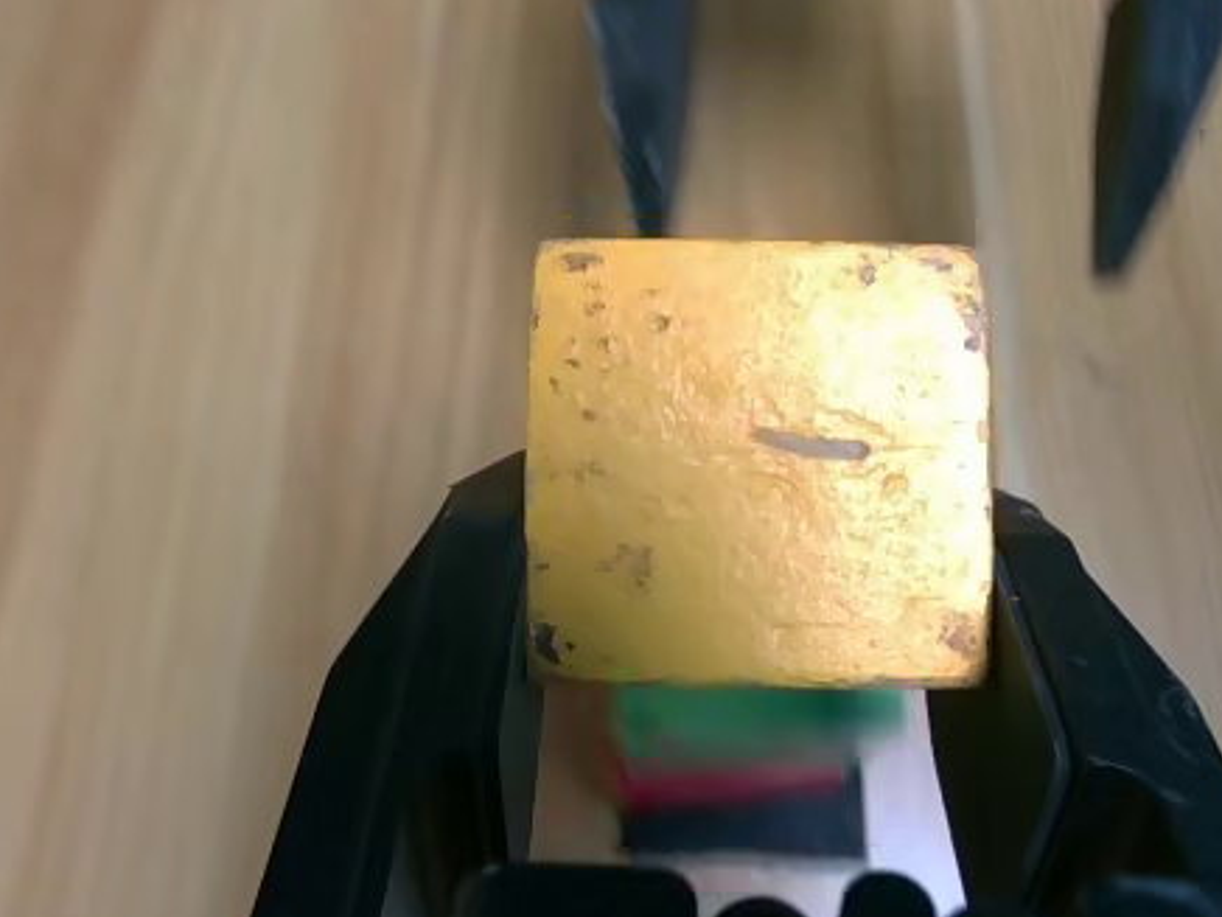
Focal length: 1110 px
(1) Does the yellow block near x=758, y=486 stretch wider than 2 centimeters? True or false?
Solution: true
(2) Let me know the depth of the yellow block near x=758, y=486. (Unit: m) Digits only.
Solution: 0.101
